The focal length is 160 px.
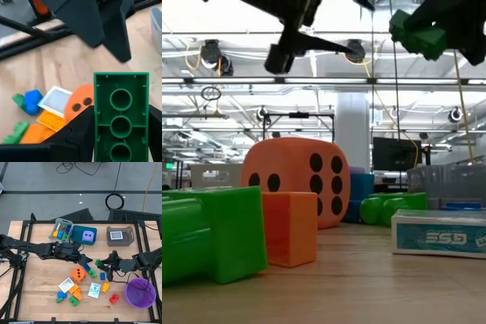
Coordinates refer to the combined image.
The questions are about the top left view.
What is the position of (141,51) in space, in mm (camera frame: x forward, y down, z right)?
(437, -84, 175)

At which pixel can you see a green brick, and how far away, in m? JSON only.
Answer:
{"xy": [121, 118], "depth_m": 0.086}

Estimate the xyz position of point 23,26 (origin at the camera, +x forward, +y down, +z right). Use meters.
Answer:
(0.562, -0.183, -0.192)

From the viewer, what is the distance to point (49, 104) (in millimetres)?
384

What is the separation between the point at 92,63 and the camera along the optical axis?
18.44 inches

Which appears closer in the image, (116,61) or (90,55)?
(116,61)

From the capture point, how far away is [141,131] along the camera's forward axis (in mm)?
85

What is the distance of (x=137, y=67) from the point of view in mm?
402

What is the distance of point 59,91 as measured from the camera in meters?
0.403

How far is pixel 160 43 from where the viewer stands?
1.247 feet

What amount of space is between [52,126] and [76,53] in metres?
0.273

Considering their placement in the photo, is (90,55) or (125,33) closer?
(125,33)

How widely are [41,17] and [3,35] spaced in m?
0.755

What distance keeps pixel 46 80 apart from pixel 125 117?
0.414 m

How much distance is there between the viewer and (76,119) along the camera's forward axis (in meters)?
0.081

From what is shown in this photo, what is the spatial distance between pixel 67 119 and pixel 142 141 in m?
0.207

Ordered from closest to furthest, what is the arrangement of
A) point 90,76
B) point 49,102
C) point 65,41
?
point 49,102, point 90,76, point 65,41

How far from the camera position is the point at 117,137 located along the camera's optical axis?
0.081 meters
